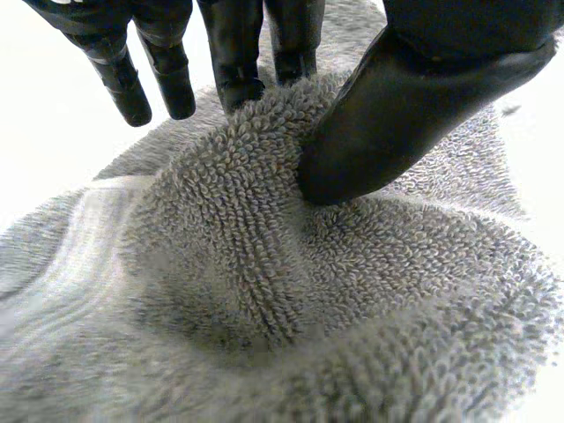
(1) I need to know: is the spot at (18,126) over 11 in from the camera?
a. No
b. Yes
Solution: b
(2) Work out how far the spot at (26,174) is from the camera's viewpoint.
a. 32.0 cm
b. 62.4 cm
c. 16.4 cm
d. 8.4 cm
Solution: a
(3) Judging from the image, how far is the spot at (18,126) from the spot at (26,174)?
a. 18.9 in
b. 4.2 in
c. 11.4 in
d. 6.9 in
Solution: b
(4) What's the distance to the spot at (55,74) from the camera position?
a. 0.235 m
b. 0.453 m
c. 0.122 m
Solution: b
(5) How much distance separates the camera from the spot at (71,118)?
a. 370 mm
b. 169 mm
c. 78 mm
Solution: a
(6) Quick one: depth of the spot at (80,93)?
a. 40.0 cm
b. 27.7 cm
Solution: a
